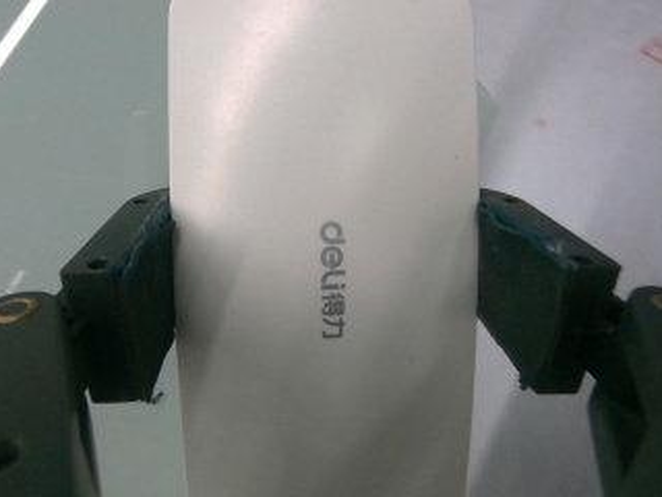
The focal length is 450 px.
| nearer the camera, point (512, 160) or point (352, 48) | point (352, 48) |
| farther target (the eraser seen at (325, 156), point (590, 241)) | point (590, 241) |
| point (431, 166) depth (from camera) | 10cm |
